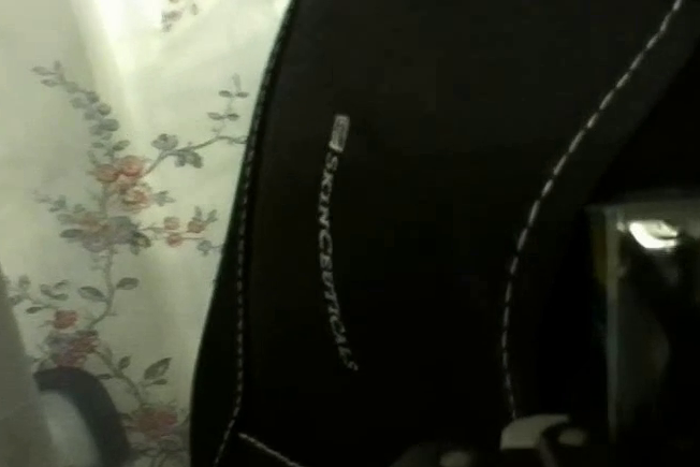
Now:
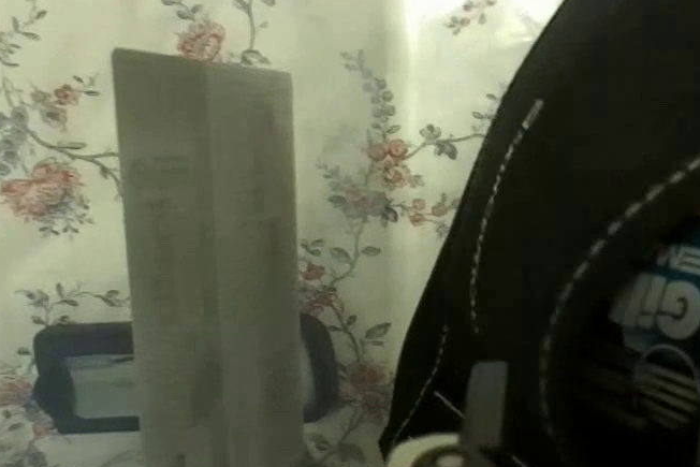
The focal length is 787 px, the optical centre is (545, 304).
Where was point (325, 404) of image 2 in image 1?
[115, 459]
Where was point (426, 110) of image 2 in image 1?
[155, 118]
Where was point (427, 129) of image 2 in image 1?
[161, 139]
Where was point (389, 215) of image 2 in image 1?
[139, 241]
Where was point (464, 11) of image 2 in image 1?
[170, 3]
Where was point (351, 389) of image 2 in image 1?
[143, 437]
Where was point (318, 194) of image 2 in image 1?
[48, 231]
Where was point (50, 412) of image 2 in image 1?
out of view
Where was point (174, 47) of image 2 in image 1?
out of view
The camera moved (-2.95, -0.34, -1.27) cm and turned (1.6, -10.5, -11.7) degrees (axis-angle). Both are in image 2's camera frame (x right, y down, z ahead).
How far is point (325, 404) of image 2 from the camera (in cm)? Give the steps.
Same point in image 1: (115, 459)
Lens distortion: small
Corrected for the turn = (115, 459) rotated by (-1.6, 10.5, 11.7) degrees = (263, 399)
Parallax in x = 263 − 325 = -62 px
Pixels from centre = 263 − 545 = -282 px
Depth = (focal length × move right − pixels from centre × move ahead) / parallax = (787 × (-2.95) − (-282) × (-1.27)) / (-62) = (-2321.65 − 358.14) / (-62) = -2679.79 / (-62) = 43.2 cm
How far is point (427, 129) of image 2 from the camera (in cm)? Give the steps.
Same point in image 1: (161, 139)
Lens distortion: small
Corrected for the turn = (161, 139) rotated by (-1.6, 10.5, 11.7) degrees = (363, 116)
Parallax in x = 363 − 427 = -64 px
Pixels from centre = 363 − 545 = -182 px
Depth = (focal length × move right − pixels from centre × move ahead) / parallax = (787 × (-2.95) − (-182) × (-1.27)) / (-64) = (-2321.65 − 231.14) / (-64) = -2552.79 / (-64) = 39.9 cm
